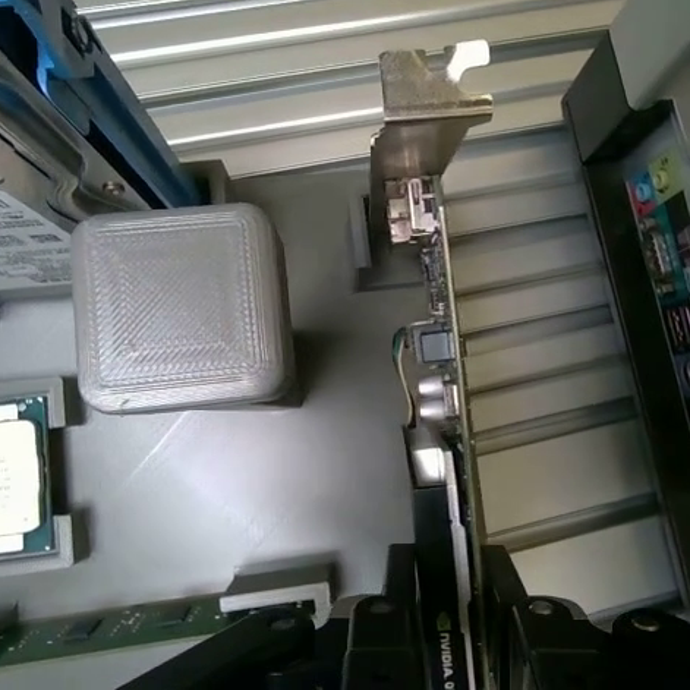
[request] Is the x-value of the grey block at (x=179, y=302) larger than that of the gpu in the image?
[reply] no
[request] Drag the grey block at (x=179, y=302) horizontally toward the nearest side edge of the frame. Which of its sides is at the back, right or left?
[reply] right
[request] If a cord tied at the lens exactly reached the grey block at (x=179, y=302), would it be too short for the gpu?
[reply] yes
